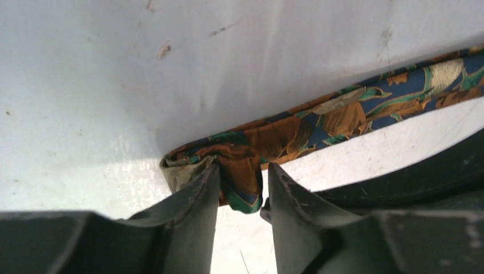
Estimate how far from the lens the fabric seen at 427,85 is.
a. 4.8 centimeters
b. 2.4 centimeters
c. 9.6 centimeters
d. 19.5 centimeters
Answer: d
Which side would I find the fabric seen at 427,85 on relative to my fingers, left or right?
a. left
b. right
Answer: b
